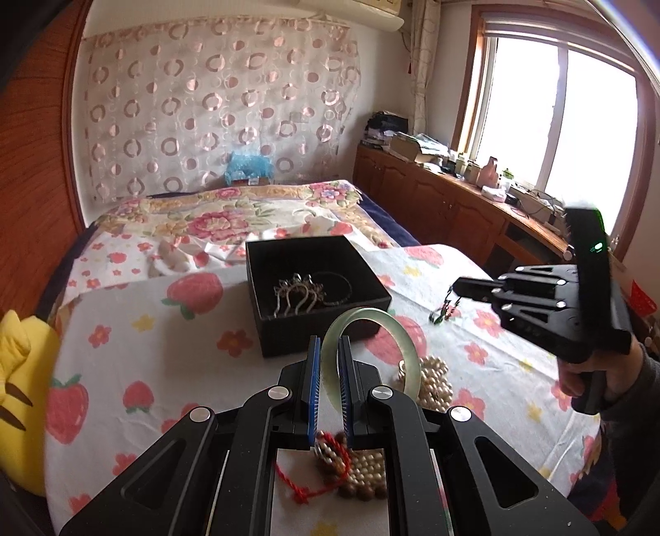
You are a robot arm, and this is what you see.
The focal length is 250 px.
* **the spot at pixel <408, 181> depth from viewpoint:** 1.66 meters
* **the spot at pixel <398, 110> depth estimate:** 1.90 meters
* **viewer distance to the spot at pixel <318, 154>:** 1.97 meters
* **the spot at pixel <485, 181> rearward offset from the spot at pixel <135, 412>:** 1.18 meters
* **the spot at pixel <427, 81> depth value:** 1.54 meters
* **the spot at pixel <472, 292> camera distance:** 0.21 meters
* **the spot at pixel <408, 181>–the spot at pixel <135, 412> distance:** 1.87 meters
